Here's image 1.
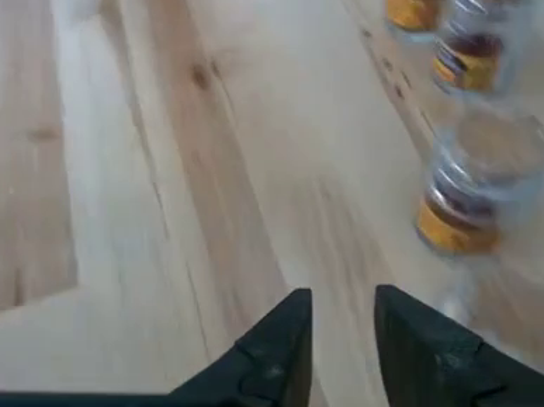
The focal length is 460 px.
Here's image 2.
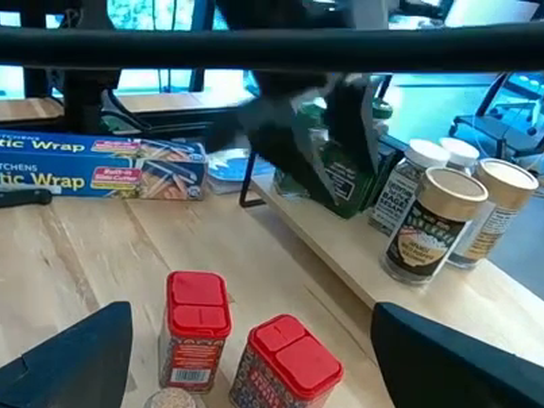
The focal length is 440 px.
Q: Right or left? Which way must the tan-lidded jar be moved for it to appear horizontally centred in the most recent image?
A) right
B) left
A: B
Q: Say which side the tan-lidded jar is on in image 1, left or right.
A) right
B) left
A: A
